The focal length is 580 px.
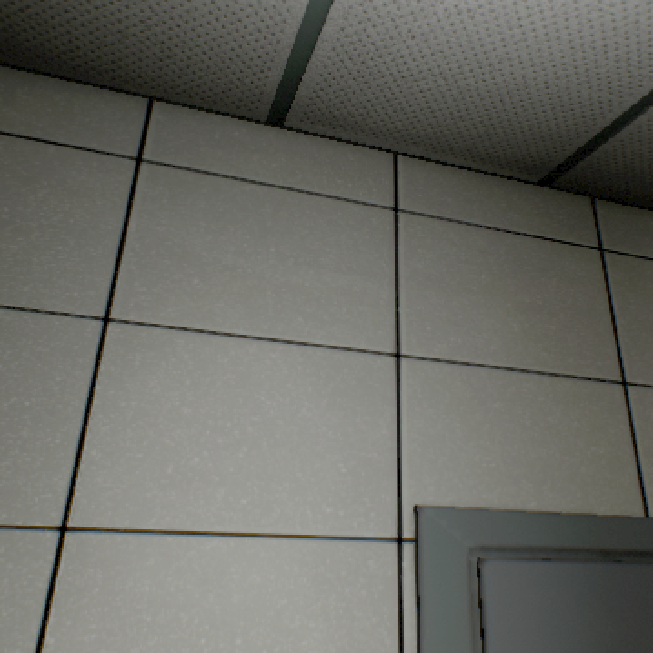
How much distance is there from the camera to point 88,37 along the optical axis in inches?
57.7

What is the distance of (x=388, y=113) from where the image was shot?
1.72m

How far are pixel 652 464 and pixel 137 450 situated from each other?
5.11 ft

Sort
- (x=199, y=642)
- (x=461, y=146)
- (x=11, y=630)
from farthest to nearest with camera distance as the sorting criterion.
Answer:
(x=461, y=146) > (x=199, y=642) > (x=11, y=630)

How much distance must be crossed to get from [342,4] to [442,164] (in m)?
0.79

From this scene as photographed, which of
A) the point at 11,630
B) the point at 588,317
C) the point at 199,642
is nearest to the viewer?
the point at 11,630

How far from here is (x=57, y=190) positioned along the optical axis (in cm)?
156

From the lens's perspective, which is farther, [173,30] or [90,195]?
[90,195]

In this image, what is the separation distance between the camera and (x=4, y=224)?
4.91 ft

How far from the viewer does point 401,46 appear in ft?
4.76

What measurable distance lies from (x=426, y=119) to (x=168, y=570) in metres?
1.41

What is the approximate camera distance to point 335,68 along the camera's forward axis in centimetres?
154

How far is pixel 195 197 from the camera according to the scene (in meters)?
1.68

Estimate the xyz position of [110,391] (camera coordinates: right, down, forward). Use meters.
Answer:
(-0.53, 0.15, 1.47)

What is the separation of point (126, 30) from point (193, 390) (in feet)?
3.13

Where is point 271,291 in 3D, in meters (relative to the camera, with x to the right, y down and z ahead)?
(-0.16, -0.11, 1.67)

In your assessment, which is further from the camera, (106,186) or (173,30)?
(106,186)

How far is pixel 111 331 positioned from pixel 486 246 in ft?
3.98

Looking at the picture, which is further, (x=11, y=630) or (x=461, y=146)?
(x=461, y=146)

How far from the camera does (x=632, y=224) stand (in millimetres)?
2190

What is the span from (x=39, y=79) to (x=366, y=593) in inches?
65.7

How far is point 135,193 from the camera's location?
163cm

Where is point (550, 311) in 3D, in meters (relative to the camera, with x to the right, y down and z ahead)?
(0.75, -0.06, 1.95)
